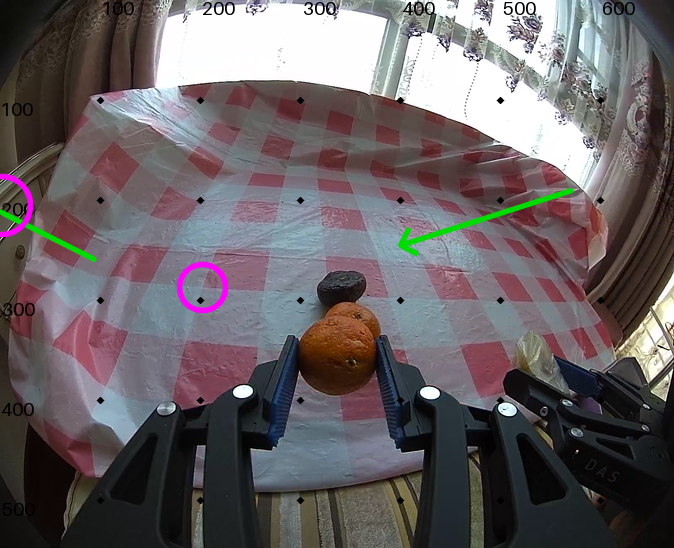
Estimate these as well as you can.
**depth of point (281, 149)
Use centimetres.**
45.3 cm

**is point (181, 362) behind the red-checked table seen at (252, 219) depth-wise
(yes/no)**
no

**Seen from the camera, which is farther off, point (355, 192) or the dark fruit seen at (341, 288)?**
point (355, 192)

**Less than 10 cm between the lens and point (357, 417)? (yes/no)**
no

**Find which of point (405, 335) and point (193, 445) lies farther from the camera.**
point (405, 335)

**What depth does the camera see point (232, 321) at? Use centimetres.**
19.1 cm

